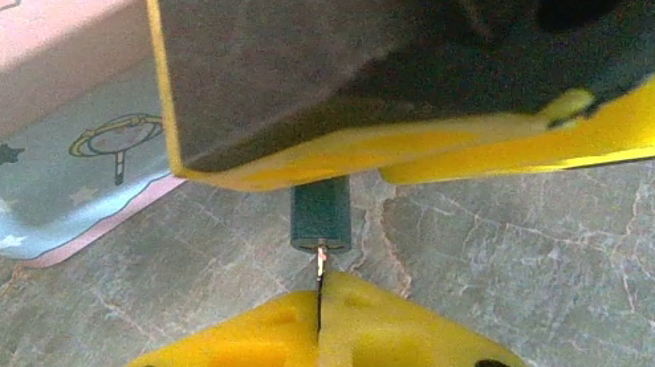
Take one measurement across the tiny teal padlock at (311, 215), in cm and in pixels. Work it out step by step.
Physical size ≈ 1.1 cm
Endpoints: (291, 215), (350, 215)
Size in pixels = 350 - 291 = 59 px
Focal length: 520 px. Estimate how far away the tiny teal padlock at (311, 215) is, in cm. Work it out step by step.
Distance from the camera = focal length · physical size / size in pixels = 520 · 1.1 / 59 = 9.7 cm
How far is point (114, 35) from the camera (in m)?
0.088
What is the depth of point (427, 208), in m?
0.143
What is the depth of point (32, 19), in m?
0.084
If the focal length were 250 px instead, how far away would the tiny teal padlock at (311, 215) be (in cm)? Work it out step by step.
Distance from the camera = focal length · physical size / size in pixels = 250 · 1.1 / 59 = 4.7 cm
